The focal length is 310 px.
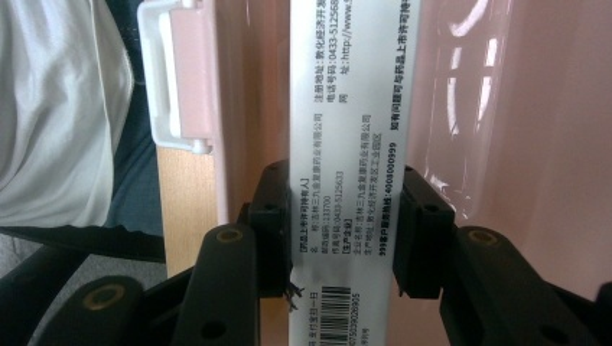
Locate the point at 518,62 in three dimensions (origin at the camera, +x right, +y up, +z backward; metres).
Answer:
(0.129, 0.067, -0.189)

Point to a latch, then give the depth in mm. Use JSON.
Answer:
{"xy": [176, 80], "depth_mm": 80}

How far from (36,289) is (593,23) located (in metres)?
0.56

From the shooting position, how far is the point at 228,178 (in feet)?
0.29

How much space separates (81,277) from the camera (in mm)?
929

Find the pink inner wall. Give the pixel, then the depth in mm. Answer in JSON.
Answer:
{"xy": [505, 108], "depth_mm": 199}

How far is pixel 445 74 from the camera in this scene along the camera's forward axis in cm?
19.9

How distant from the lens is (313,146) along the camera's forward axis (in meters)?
0.07

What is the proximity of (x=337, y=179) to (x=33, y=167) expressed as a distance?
0.26 metres

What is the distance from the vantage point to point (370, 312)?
0.08 m

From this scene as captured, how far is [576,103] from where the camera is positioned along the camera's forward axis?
15.1cm

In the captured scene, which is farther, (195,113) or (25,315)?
(25,315)

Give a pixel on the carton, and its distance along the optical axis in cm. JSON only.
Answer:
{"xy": [347, 85], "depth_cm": 6.3}

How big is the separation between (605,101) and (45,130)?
0.32m

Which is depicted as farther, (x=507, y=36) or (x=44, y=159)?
(x=44, y=159)

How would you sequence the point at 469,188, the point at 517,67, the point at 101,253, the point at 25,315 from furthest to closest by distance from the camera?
the point at 101,253 > the point at 25,315 > the point at 469,188 > the point at 517,67

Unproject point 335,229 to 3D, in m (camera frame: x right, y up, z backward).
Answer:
(0.007, -0.013, -0.072)

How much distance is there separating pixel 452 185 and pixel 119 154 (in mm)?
257

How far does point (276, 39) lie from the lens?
18.8cm

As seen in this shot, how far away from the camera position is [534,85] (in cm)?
17.7
